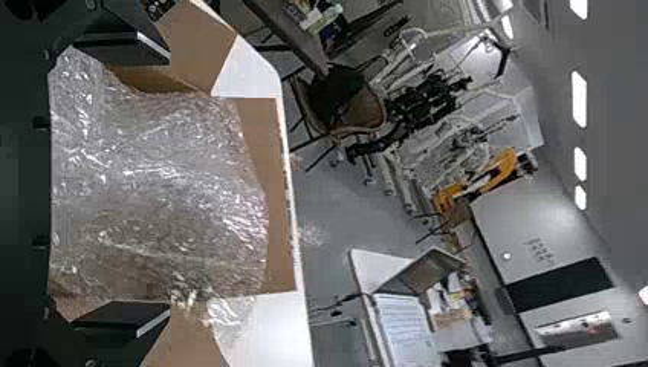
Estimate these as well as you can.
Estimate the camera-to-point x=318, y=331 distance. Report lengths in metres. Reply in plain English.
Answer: Roughly 1.82 m.
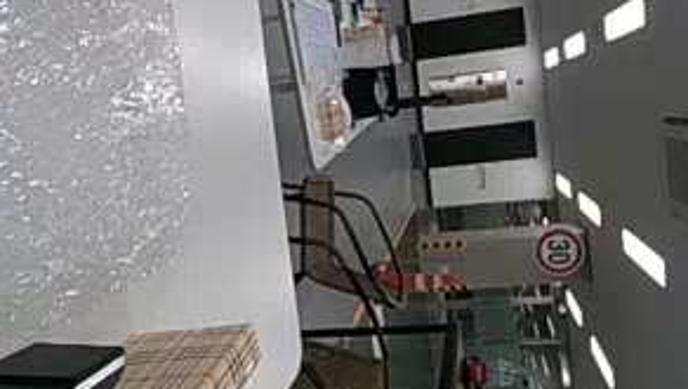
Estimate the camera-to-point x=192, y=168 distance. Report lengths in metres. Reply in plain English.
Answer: Roughly 0.52 m.
